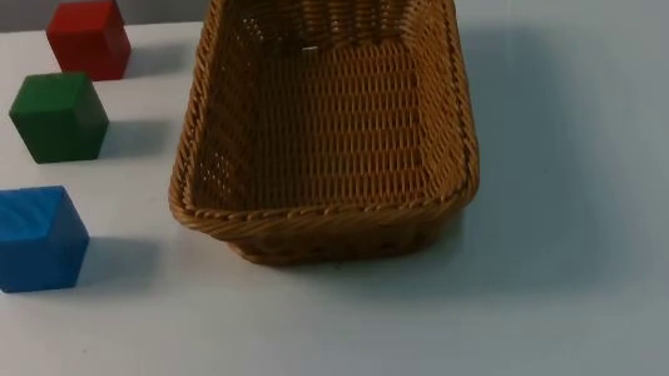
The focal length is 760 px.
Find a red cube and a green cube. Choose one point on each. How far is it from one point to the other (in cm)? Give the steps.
Red cube: pixel (88, 36), depth ≈ 65.4 cm
Green cube: pixel (57, 112), depth ≈ 57.7 cm
Gap across the image ≈ 8.1 cm
Depth gap = 65.4 − 57.7 = 7.7 cm
Distance = √(gap across the image² + depth gap²) = √(8.1² + 7.7²) = 11.2 cm
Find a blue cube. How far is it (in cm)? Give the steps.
Position in the image: (43, 231)
Edge pixels: (44, 188), (44, 288)
Size in pixels = 288 − 188 = 100 px
Physical size ≈ 6.7 cm
Distance from the camera = focal length × physical size / size in pixels = 760 × 6.7 / 100 = 50.9 cm
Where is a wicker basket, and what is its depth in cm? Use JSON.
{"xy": [327, 147], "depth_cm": 59.7}
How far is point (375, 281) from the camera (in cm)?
51.1
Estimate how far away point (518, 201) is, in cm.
55.2
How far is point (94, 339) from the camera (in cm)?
49.3
